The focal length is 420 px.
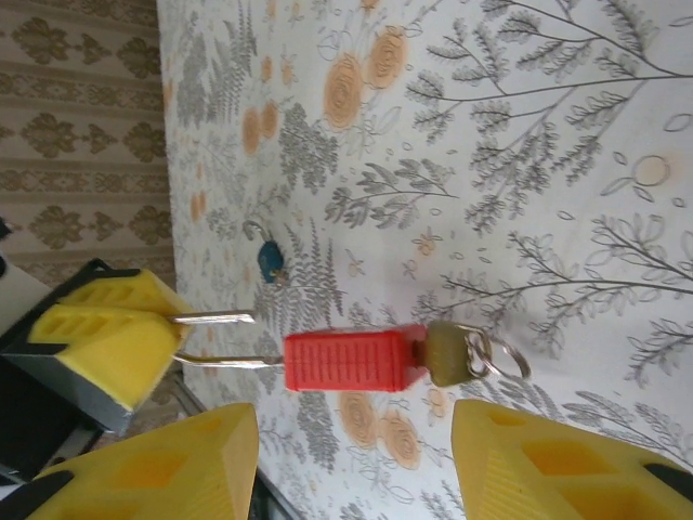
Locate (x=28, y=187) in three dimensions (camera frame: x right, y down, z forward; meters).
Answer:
(-0.485, -0.108, 0.632)

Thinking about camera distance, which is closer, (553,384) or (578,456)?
(578,456)

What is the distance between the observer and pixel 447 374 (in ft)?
0.457

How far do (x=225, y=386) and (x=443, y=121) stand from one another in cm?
41.5

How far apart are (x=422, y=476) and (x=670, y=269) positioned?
15.3 centimetres

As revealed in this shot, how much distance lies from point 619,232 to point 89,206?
2.451 feet

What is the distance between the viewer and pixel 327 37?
257 mm

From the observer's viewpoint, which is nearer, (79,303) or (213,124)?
(79,303)

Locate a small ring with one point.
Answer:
(497,355)

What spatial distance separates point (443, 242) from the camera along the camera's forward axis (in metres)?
0.190

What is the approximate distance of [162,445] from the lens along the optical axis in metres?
0.071

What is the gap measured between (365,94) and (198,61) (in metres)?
0.345

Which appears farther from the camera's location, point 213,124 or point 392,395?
point 213,124

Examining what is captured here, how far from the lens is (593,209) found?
0.135 meters

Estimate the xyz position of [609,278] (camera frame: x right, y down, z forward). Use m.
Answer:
(0.082, 0.006, 0.132)

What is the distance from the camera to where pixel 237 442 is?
79 mm

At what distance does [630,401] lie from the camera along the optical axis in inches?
5.10

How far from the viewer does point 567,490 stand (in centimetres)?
5.8
